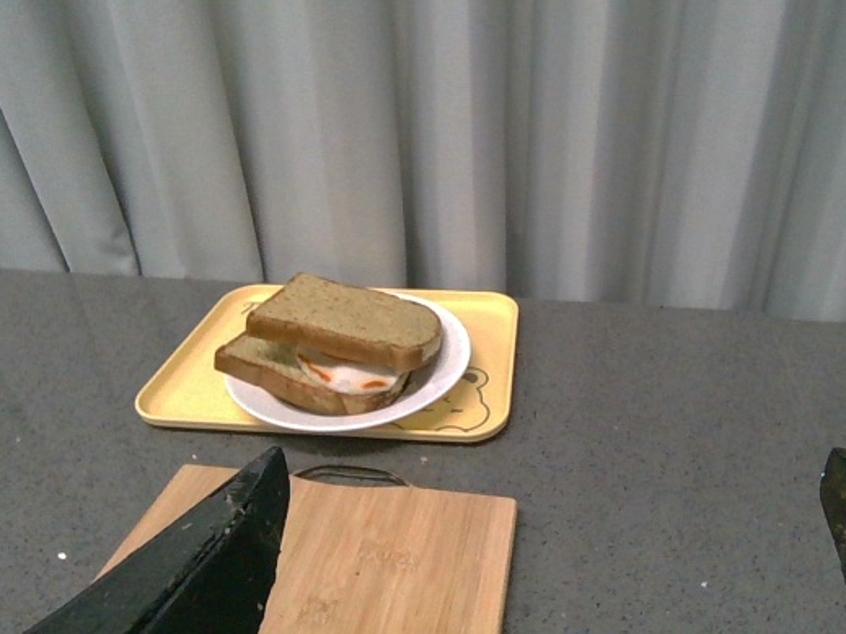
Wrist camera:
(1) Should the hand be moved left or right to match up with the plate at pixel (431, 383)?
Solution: left
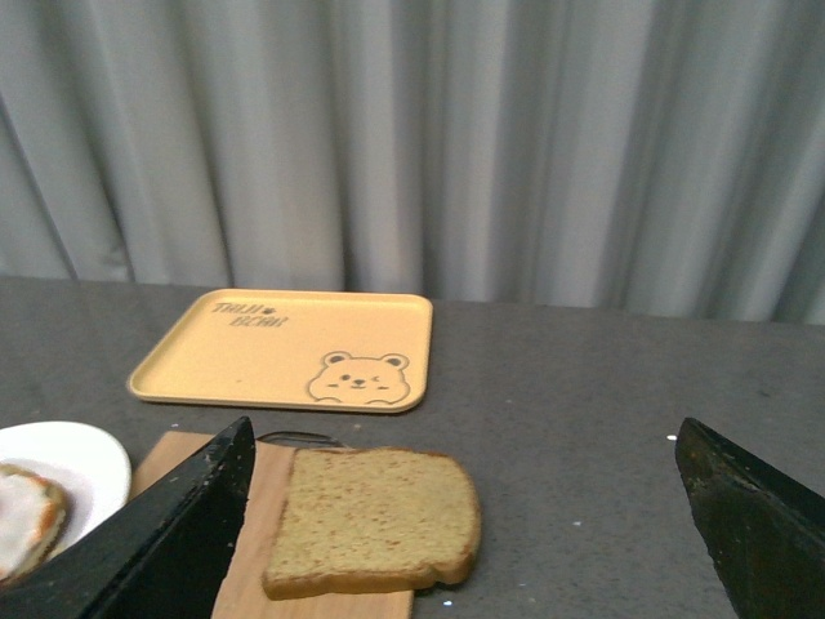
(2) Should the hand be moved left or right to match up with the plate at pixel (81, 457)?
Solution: left
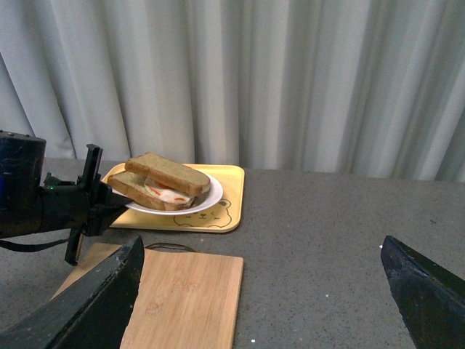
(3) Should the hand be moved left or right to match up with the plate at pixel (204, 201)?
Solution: left
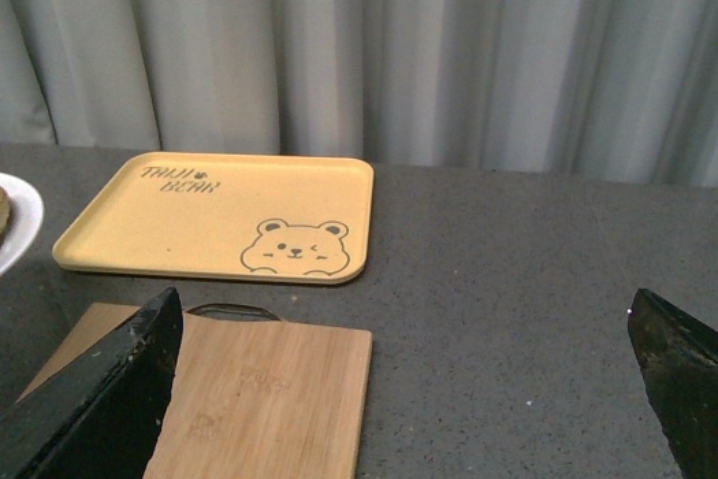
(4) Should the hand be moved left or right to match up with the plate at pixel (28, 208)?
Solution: left
